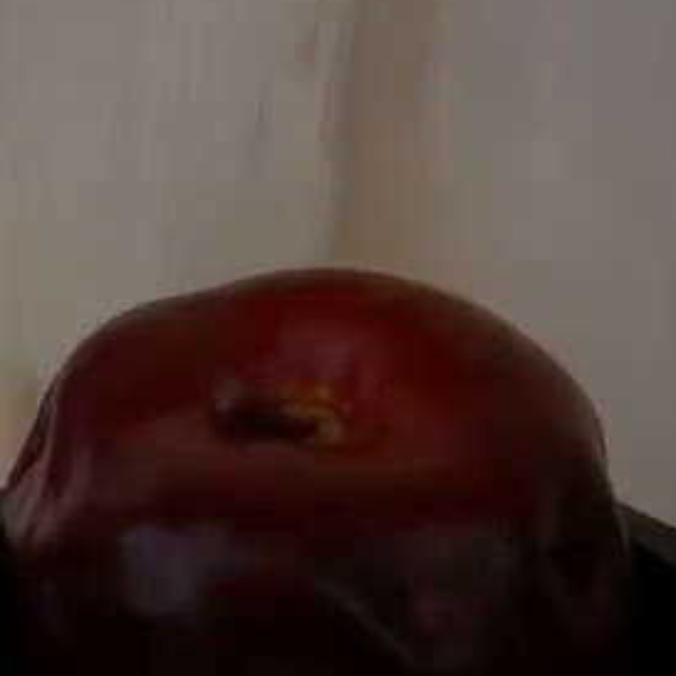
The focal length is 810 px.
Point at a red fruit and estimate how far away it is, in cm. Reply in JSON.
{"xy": [293, 625], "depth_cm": 7.9}
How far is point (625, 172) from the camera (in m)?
0.194
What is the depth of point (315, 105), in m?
0.202
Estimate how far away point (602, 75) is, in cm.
19.0
